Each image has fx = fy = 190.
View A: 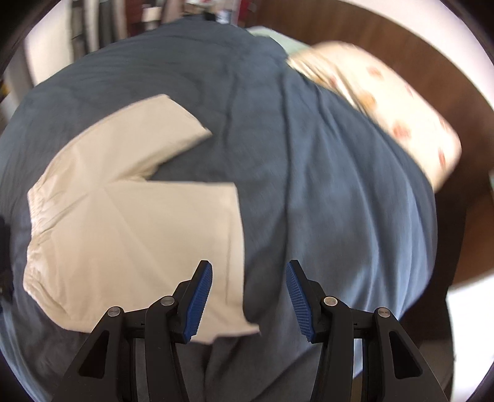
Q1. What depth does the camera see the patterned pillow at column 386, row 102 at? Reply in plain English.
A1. Maybe 0.345 m.

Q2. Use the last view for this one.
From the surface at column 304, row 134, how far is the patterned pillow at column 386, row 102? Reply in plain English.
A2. That's roughly 0.296 m.

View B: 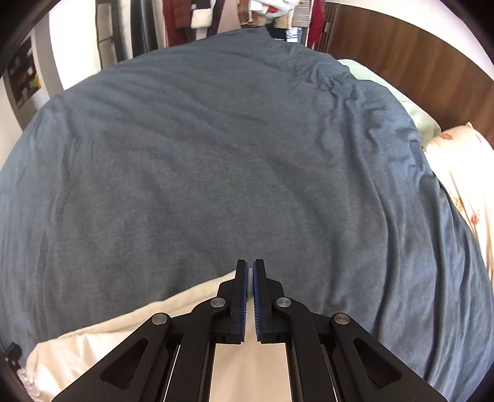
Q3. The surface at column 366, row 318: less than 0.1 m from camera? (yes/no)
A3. no

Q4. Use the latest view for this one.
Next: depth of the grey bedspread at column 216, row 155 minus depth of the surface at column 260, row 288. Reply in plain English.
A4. Estimated 0.164 m.

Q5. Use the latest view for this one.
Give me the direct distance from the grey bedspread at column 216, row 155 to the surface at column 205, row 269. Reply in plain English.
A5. My estimate is 0.155 m.

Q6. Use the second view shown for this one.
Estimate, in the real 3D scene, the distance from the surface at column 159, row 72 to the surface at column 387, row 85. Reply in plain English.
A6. Approximately 0.784 m.

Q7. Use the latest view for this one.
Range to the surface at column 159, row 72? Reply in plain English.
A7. The surface at column 159, row 72 sits about 0.434 m away.

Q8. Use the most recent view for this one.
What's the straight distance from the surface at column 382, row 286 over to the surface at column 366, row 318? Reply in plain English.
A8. I'd say 0.042 m.

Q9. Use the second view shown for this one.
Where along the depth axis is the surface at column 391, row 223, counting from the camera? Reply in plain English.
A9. Its depth is about 0.201 m.

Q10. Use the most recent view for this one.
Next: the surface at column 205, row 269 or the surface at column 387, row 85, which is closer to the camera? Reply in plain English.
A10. The surface at column 205, row 269, I think.

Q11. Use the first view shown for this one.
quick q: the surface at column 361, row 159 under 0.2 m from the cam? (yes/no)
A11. no

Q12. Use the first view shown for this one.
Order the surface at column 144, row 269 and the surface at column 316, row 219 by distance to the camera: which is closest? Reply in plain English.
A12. The surface at column 144, row 269 is nearer the lens.

